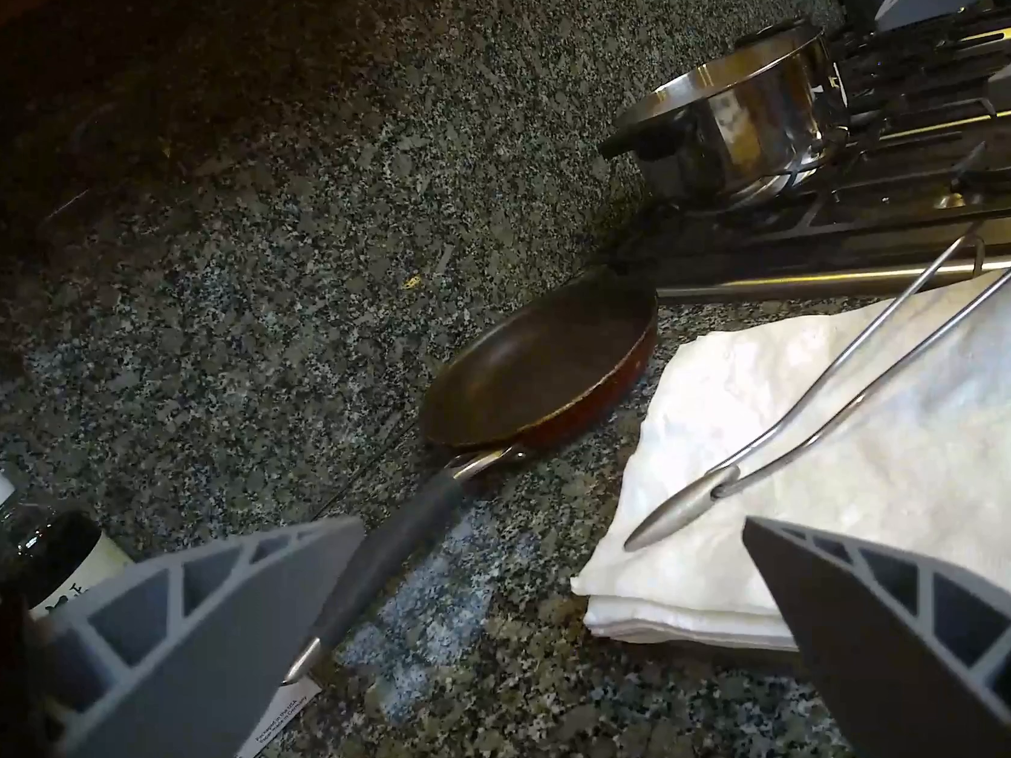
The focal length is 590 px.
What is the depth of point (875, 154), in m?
0.468
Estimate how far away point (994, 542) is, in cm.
15.7
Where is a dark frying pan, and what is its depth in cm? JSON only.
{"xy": [564, 358], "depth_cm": 48.7}
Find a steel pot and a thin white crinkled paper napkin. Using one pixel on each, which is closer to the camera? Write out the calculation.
Steel pot: pixel (752, 117), depth ≈ 44.6 cm
Thin white crinkled paper napkin: pixel (951, 466), depth ≈ 18.5 cm
Compare the depths: 18.5 < 44.6
Closer to the camera: thin white crinkled paper napkin
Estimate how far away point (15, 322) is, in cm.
35.5
